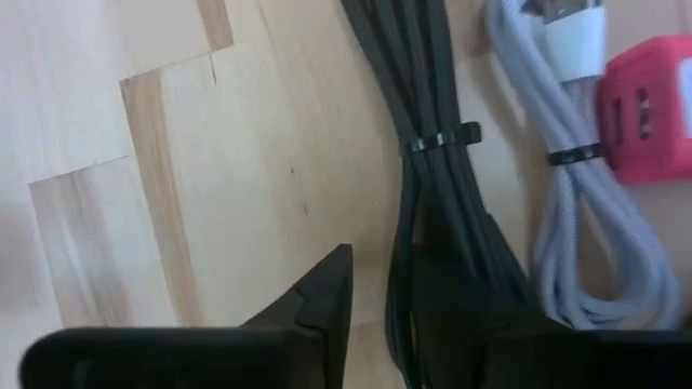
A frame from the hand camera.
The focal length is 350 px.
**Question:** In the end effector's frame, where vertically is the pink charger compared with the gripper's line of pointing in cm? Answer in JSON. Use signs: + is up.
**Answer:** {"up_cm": 5.1}

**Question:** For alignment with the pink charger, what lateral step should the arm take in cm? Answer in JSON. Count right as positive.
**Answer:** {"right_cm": 5.6}

